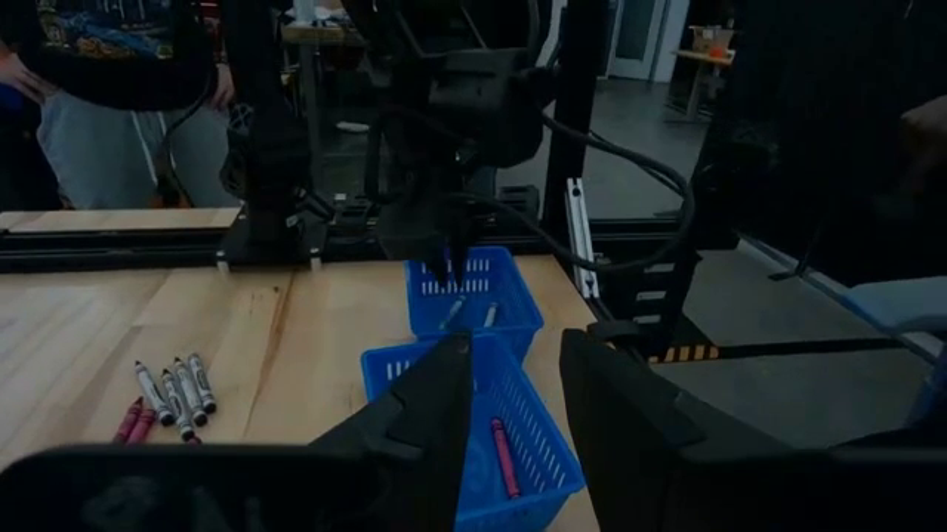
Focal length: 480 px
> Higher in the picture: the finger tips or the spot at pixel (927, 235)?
The spot at pixel (927, 235).
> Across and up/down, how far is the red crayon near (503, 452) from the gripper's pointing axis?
Right 9 mm, then down 189 mm.
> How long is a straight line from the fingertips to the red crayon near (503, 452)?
266 mm.
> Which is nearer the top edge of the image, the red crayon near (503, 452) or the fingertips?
The fingertips.
